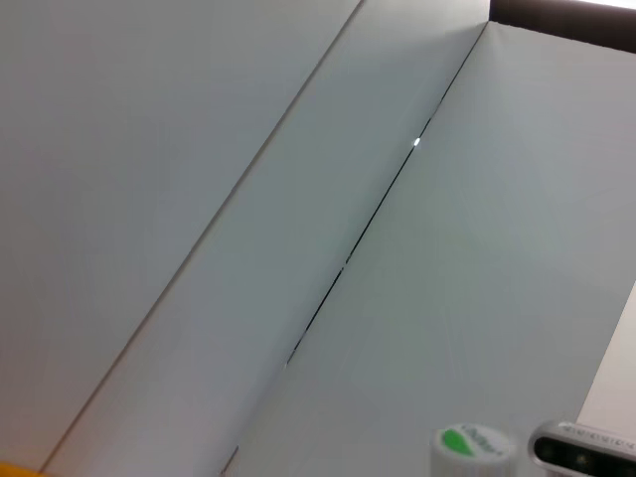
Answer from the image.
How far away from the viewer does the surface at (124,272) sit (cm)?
Roughly 51.9 centimetres.
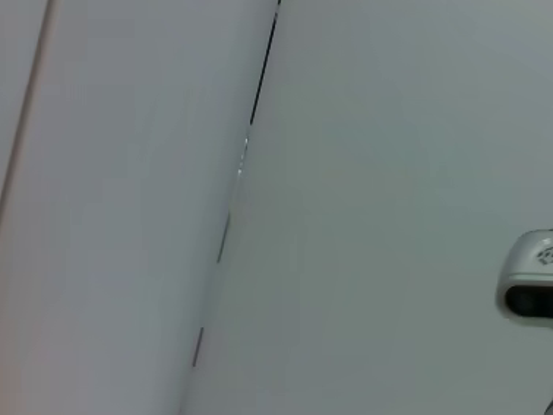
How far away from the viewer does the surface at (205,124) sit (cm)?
Roughly 85.6 centimetres.
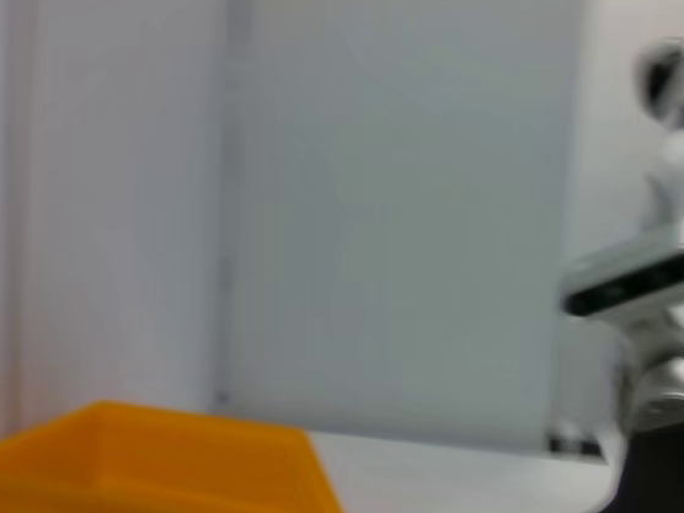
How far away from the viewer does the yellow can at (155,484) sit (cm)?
Roughly 57.5 centimetres.
